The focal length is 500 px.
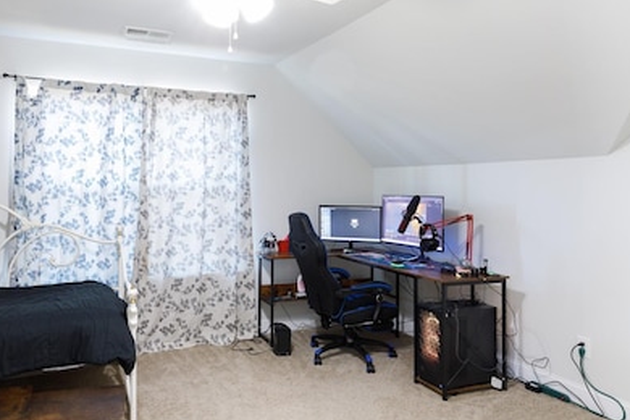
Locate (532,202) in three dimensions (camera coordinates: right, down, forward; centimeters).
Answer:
(141, -6, 359)

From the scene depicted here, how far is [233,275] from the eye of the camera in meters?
4.23

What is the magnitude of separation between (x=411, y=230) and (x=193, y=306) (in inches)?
73.6

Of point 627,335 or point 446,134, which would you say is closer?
point 627,335

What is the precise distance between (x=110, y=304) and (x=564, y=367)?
2.80 meters

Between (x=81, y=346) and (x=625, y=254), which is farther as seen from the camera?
(x=625, y=254)

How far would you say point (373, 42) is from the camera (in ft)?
11.2

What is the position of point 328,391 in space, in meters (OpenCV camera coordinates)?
(0.07, 1.15, 3.31)

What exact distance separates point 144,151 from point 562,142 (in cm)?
286

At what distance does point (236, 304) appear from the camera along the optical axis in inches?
167

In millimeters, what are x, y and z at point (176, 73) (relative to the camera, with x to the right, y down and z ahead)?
(-1158, -1139, 4013)

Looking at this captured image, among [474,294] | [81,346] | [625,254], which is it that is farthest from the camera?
[474,294]

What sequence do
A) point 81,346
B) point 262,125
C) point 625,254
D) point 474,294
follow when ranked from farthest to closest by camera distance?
1. point 262,125
2. point 474,294
3. point 625,254
4. point 81,346

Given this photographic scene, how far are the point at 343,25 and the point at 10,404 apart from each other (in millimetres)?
3154

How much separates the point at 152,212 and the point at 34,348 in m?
1.63

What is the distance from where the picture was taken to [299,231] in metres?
3.72

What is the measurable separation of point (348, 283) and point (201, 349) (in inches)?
52.7

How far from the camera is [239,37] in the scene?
362 centimetres

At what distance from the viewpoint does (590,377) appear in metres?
3.28

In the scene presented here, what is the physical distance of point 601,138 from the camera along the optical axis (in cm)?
304

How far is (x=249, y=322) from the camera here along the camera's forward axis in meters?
4.31

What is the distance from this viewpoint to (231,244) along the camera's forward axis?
4227 millimetres
